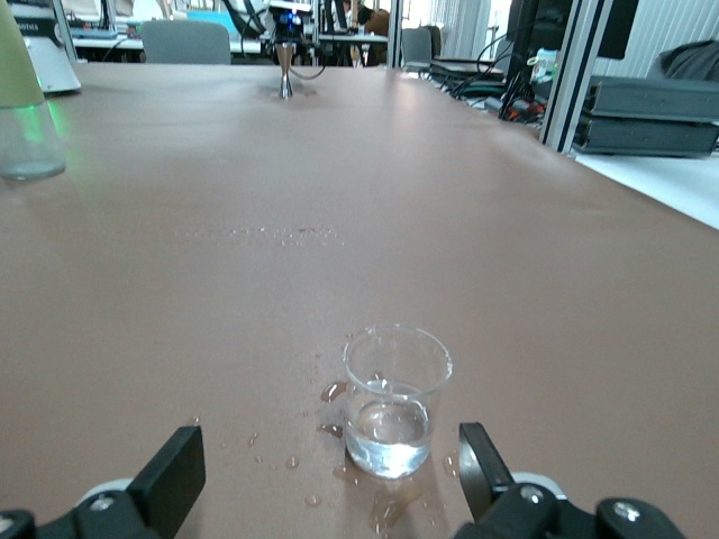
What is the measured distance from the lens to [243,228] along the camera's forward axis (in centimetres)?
44.0

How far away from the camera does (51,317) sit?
1.008 feet

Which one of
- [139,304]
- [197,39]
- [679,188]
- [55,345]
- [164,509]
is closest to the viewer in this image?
[164,509]

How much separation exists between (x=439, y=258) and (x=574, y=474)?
8.68 inches

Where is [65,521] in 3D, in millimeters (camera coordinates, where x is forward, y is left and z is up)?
(99, 68, -58)

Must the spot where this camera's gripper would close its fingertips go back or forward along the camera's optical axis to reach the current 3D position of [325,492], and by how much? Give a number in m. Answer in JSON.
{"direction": "forward", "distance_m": 0.042}

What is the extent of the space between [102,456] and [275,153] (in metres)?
0.529

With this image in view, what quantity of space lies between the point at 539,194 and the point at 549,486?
0.507 metres

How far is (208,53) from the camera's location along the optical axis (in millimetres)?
2325

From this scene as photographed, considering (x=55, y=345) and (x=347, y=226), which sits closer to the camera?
(x=55, y=345)

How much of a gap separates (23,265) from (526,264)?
0.440m

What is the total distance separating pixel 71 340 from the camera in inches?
11.32

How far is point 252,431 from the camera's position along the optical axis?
0.233m

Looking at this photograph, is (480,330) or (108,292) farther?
(108,292)

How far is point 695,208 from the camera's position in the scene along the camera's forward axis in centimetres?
56.9

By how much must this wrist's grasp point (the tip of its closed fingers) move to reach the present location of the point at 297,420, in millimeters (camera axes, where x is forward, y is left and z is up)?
(77, 25, -23)

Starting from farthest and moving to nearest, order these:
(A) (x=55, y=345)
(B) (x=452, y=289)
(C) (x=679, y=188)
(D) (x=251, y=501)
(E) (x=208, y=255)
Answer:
1. (C) (x=679, y=188)
2. (E) (x=208, y=255)
3. (B) (x=452, y=289)
4. (A) (x=55, y=345)
5. (D) (x=251, y=501)

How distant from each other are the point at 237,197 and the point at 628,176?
602 millimetres

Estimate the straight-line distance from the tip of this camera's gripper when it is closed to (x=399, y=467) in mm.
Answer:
67

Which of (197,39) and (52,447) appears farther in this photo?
(197,39)

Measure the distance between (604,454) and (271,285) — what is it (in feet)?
0.828

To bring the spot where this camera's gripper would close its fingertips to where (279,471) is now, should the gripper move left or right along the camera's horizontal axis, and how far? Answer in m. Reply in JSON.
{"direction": "left", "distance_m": 0.030}

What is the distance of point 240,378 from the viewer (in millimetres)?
265

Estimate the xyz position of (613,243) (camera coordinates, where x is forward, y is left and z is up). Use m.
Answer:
(0.445, -0.260, 0.029)

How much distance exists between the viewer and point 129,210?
0.466 metres

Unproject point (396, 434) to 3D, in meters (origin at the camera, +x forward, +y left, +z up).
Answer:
(0.222, -0.017, -0.083)

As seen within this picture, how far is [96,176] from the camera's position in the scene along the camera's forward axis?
552 mm
